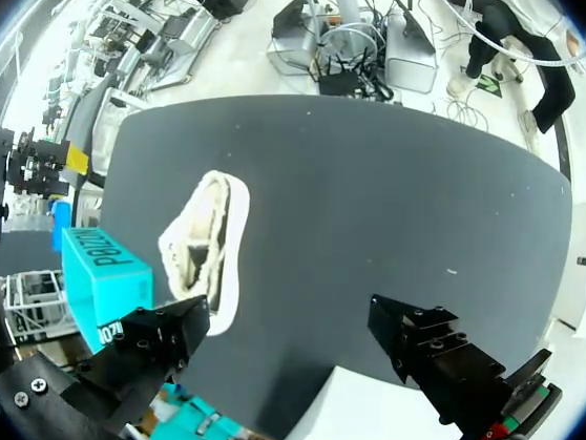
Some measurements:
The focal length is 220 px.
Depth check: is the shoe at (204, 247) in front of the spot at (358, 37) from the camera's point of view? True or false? True.
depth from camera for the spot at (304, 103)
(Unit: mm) About 311 mm.
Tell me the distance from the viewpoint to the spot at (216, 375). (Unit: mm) About 354 mm.
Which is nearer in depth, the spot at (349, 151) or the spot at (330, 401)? The spot at (330, 401).
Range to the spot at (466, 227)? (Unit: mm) About 226 mm.
